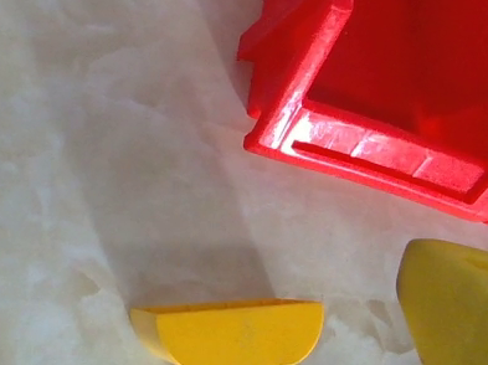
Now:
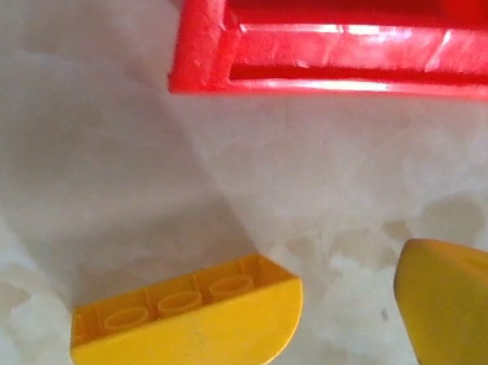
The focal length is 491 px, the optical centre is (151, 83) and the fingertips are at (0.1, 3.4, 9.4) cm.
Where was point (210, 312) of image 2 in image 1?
[259, 311]
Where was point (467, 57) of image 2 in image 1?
[442, 174]
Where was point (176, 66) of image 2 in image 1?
[256, 129]
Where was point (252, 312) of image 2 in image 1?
[289, 320]
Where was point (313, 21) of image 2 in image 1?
[351, 122]
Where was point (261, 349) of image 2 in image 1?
[290, 352]
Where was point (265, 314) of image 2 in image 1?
[297, 325]
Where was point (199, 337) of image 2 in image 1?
[249, 329]
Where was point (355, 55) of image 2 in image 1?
[372, 153]
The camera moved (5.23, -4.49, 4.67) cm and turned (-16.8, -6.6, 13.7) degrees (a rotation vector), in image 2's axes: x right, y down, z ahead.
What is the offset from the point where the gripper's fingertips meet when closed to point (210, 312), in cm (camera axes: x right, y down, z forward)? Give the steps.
Match in image 1: (259, 311)
Lens distortion: small
Without the rotation = (259, 311) rotated by (16.8, 6.6, -13.7) degrees = (342, 123)
Parallax in y = 123 - 312 = -189 px
Pixels from centre = 123 - 83 = 40 px
Depth = (focal length × move down - pixels from centre × move ahead) / parallax = (491 × (-4.49) - 40 × 4.67) / (-189) = (-2204.59 - 186.8) / (-189) = -2391.39 / (-189) = 12.7 cm
Right of the camera = (x - centre x) × depth / focal length = (210 - 151) × 12.7 / 491 = 1.5 cm
Down from the camera = (y - centre y) × depth / focal length = (312 - 83) × 12.7 / 491 = 5.9 cm
From the fingertips = (right, down, depth) - fingertips = (1.5, 5.9, 12.7) - (0.1, 3.4, 9.4) = (1.4, 2.5, 3.3) cm
Would closing now pinch that exact spot? no
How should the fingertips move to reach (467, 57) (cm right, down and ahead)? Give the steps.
Match in image 1: (442, 174)
Lens distortion: small
Without the rotation = (442, 174) rotated by (16.8, 6.6, -13.7) degrees = (525, -54)
Parallax in y = -54 - 57 = -111 px
Pixels from centre = -54 - 83 = -137 px
Depth = (focal length × move down - pixels from centre × move ahead) / parallax = (491 × (-4.49) - (-137) × 4.67) / (-111) = (-2204.59 - (-639.79)) / (-111) = -1564.8 / (-111) = 14.1 cm
Right of the camera = (x - centre x) × depth / focal length = (467 - 151) × 14.1 / 491 = 9.1 cm
Down from the camera = (y - centre y) × depth / focal length = (57 - 83) × 14.1 / 491 = -0.7 cm
From the fingertips = (right, down, depth) - fingertips = (9.1, -0.7, 14.1) - (0.1, 3.4, 9.4) = (9.0, -4.1, 4.7) cm
Would closing now pinch that exact spot? no
